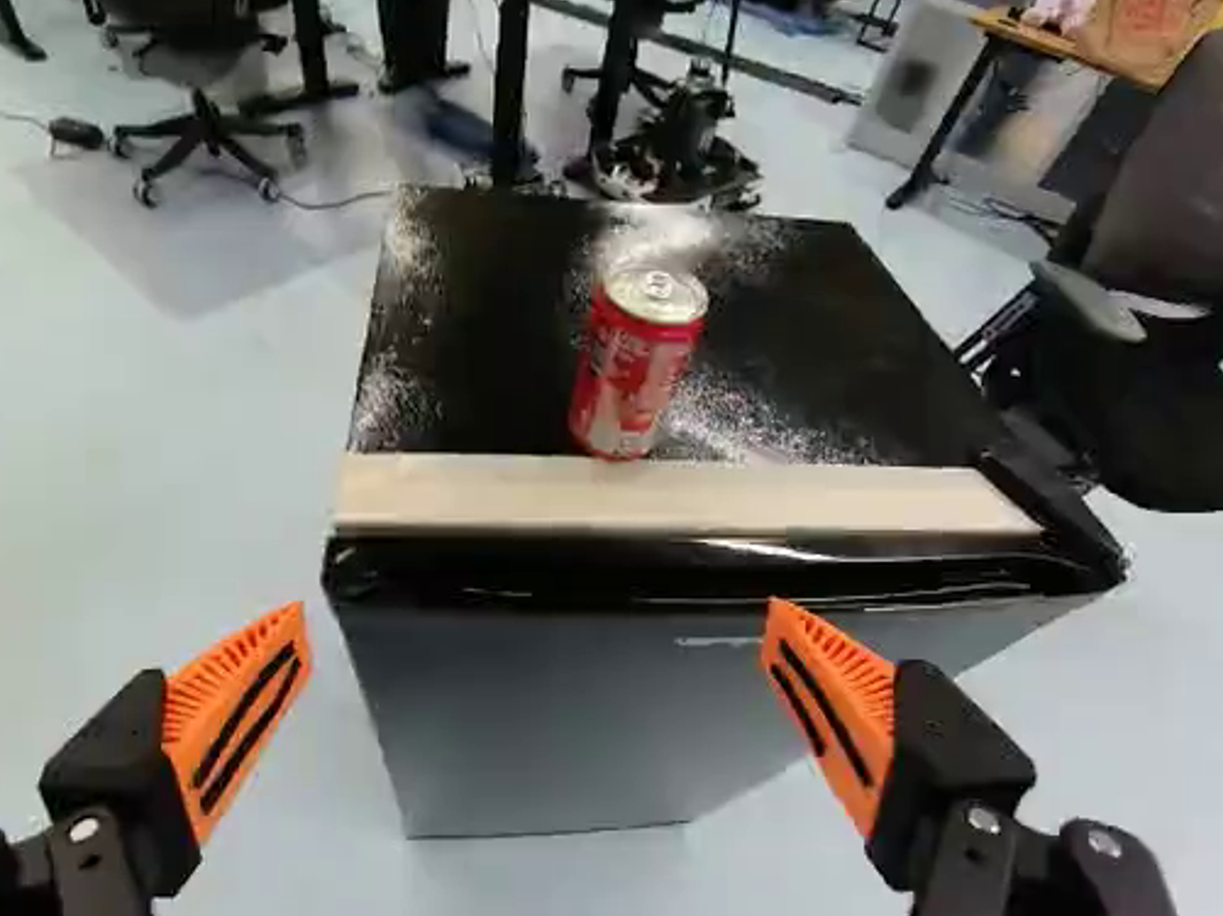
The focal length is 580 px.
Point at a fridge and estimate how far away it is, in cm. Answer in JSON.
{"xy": [587, 670], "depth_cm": 37.7}
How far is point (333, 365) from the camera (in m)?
1.526
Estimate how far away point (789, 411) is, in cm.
40.5
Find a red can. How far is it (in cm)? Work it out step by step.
Position in the image: (635, 362)
Edge pixels: (617, 461), (655, 269)
Apparent size = sqrt((655 - 617)^2 + (461 - 269)^2) = 196 px
Actual size: about 10.7 cm
Distance from the camera = focal length * actual size / apparent size = 580 * 10.7 / 196 = 31.7 cm
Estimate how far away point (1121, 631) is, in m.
1.304
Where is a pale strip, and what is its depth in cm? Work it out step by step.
Position in the image: (684, 501)
Edge pixels: (336, 494), (1017, 506)
Apparent size = sqrt((1017 - 336)^2 + (506 - 494)^2) = 681 px
Actual size: about 42.0 cm
Distance from the camera = focal length * actual size / apparent size = 580 * 42.0 / 681 = 35.8 cm
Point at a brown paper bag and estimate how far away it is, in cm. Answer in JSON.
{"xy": [1153, 6], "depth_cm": 177.9}
